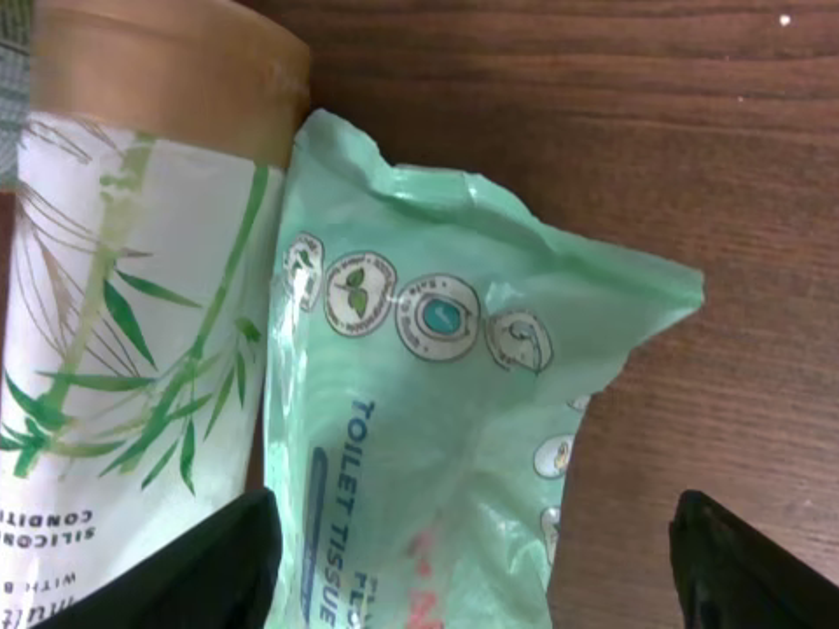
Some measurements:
Lining the jaws up with the green wipes pack requires a translation of 0.1 cm to the left and 3.4 cm up.
